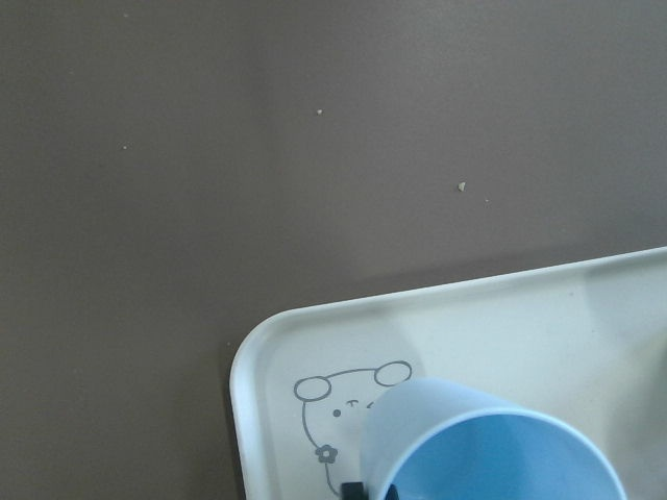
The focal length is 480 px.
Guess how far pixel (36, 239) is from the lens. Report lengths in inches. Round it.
About 9 inches
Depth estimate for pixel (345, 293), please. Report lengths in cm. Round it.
About 25 centimetres
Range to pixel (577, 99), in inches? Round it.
About 10 inches
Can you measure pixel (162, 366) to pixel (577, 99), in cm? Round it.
About 26 centimetres
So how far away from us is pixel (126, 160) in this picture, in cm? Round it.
About 24 centimetres
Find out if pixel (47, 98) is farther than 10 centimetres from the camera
Yes
